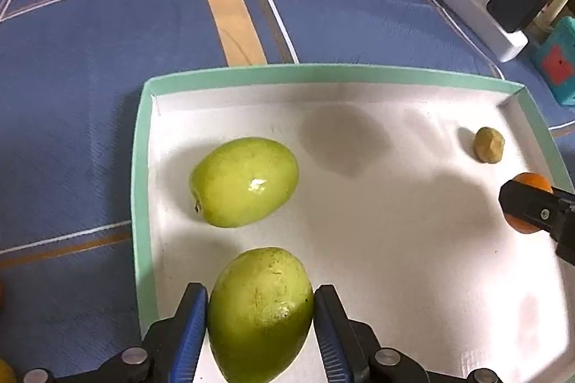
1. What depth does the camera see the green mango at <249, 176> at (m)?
0.139 m
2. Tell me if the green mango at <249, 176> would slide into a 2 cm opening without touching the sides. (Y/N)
N
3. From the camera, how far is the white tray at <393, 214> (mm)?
177 mm
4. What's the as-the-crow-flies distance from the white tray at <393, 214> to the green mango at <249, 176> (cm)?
8.9 cm
